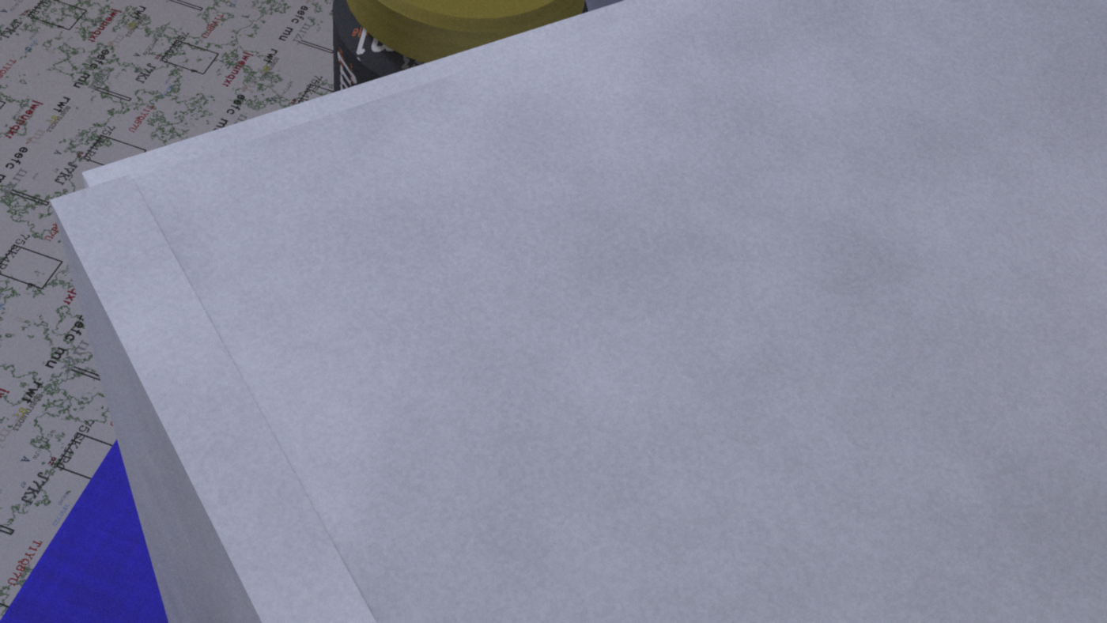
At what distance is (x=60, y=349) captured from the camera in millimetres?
1326

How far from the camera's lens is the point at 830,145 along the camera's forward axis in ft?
0.666

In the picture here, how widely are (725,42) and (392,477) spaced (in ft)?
0.324

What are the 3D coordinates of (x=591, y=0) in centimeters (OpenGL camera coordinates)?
(1.1, 9.1, -37.9)

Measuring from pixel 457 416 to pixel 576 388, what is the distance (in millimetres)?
16

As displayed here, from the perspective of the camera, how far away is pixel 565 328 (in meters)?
0.175

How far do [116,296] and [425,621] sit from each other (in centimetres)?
6.0

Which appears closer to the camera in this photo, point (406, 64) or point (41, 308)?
point (406, 64)

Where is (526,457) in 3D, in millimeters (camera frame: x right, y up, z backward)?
(-3, -18, -163)

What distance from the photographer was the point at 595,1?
1.243ft

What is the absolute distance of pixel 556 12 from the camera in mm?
281

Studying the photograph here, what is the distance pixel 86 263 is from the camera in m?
0.171

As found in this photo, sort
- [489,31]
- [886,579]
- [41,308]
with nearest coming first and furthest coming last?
[886,579], [489,31], [41,308]

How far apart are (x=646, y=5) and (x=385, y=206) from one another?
64 mm

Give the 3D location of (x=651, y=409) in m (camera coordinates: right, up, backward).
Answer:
(0.013, -0.013, -0.169)

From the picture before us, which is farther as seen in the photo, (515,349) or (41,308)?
(41,308)

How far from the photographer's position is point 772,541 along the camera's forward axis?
16.0 cm

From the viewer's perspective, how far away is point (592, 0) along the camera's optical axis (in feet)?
1.243

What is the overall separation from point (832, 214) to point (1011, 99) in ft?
0.149

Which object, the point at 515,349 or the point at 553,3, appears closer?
the point at 515,349

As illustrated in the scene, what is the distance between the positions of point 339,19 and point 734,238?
143 mm

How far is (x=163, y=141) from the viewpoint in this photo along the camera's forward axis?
151.2 centimetres

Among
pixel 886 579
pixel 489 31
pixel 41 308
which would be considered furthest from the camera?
pixel 41 308
